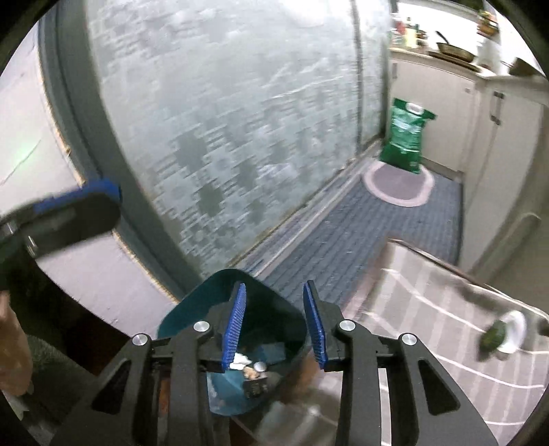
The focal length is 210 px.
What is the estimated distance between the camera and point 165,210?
36.0cm

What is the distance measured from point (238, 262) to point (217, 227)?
15.1 cm

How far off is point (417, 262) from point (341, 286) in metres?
0.51

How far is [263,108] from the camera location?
41.9cm

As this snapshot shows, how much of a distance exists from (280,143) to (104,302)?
1.758 feet

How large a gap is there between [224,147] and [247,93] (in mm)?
127

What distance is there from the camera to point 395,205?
2.821 ft

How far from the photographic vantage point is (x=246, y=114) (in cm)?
39.6

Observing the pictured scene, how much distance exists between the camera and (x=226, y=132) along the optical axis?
0.38 meters

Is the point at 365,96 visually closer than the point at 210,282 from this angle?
No

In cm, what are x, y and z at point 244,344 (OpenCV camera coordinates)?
(-8.4, 32.1, 53.3)

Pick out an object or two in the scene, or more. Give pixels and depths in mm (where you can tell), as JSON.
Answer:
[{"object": "teal trash bin", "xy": [192, 317]}, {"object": "white dish", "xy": [515, 331]}, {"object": "small black packet", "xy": [256, 386], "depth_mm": 417}]

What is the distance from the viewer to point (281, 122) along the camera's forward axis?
48.1cm

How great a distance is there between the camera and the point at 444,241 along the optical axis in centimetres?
67.5

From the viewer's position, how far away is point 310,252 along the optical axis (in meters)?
0.75

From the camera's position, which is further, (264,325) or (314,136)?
(314,136)

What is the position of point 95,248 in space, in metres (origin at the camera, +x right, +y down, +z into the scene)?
(-0.274, 0.026, 0.236)

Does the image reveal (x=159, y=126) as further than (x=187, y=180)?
No
